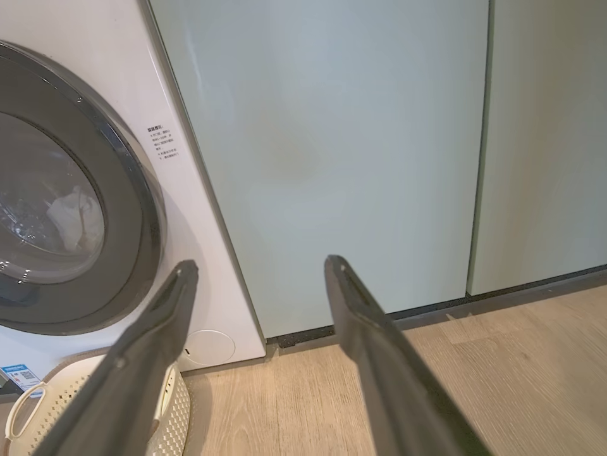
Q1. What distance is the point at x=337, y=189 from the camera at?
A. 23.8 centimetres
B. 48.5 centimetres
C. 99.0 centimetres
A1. B

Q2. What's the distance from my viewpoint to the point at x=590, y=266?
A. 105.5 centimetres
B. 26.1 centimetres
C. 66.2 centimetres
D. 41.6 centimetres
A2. C

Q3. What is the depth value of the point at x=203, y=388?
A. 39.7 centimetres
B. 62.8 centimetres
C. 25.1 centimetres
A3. B

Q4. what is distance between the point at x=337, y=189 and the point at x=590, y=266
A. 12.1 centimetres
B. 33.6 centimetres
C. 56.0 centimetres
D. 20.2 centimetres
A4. C

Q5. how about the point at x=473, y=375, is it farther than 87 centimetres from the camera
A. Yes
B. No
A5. B

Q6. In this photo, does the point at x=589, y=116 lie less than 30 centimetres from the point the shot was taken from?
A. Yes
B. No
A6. B

